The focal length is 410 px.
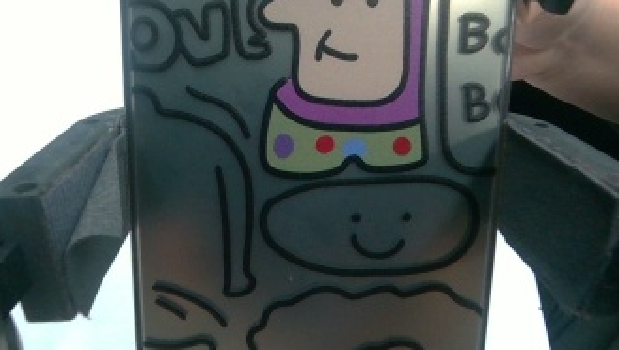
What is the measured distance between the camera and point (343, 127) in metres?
0.075

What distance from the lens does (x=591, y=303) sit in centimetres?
7.3

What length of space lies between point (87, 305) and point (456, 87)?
0.257ft

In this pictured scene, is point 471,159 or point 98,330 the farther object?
point 98,330

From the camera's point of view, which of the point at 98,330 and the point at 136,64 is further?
the point at 98,330

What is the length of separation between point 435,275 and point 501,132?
3.1cm

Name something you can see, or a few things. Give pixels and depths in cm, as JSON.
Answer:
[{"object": "phone case", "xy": [313, 166], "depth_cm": 7.7}]

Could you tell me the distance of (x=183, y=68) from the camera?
7.1 cm

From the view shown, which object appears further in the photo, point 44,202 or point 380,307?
point 380,307

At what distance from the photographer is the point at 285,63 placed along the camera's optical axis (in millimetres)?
71

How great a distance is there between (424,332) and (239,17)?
0.072 meters

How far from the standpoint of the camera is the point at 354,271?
0.083m

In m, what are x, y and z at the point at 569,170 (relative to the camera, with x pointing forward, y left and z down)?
(0.072, -0.045, -0.001)

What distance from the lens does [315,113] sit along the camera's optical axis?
0.074 metres

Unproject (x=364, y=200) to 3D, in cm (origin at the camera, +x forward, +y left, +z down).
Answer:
(8.0, -1.0, 0.5)

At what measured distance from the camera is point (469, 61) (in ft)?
0.242

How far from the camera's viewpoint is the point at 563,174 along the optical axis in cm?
7.3

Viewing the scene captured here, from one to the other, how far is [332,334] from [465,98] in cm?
5.3
